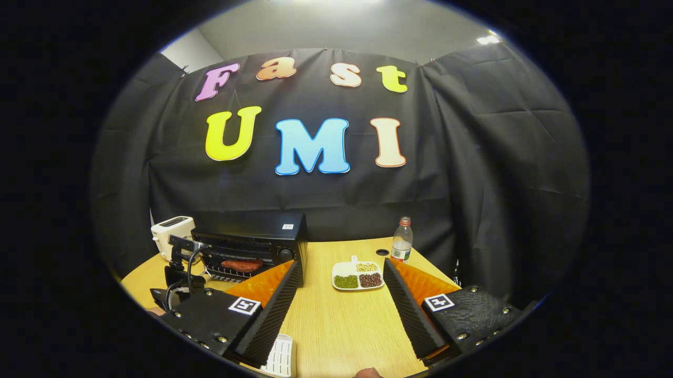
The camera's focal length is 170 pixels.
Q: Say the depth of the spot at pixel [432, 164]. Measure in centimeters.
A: 78.7cm
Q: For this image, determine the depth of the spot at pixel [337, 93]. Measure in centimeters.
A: 73.0cm
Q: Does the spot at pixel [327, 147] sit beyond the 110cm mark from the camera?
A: no
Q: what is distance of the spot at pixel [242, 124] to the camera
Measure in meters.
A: 0.680m
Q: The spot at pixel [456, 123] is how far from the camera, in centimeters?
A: 68.6cm
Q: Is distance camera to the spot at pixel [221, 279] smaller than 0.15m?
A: no
